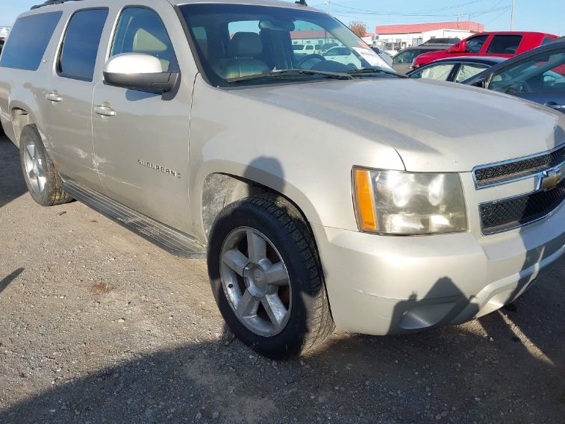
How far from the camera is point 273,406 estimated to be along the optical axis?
2437 millimetres

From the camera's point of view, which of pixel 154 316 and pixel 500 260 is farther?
pixel 154 316

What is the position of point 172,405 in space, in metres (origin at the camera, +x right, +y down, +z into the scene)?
(-0.51, 0.89, 2.44)

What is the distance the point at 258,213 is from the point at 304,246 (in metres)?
0.28

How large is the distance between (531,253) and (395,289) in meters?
0.72

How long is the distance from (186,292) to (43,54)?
8.60 feet

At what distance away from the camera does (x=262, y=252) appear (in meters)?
2.66

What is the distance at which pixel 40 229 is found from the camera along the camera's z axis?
4.76 metres

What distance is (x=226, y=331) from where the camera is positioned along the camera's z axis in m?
3.06

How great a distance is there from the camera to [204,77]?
2915mm

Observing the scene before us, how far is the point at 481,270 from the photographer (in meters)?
2.19

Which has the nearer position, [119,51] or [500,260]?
[500,260]

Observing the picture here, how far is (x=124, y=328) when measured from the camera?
3.09 meters

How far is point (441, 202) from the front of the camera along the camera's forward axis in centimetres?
217

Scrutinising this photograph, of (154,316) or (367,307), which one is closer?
(367,307)

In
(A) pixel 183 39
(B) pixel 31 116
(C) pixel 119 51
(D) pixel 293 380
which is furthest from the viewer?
(B) pixel 31 116

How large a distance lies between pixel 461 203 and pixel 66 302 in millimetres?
2549

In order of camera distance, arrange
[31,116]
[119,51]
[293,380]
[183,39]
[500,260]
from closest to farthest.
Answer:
1. [500,260]
2. [293,380]
3. [183,39]
4. [119,51]
5. [31,116]

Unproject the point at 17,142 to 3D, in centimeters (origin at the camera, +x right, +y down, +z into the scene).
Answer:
(-275, -72, 547)

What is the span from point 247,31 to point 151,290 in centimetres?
183

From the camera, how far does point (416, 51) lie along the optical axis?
20690 mm

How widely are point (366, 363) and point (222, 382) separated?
0.75m

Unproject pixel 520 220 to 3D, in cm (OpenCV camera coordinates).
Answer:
(110, 4, 242)
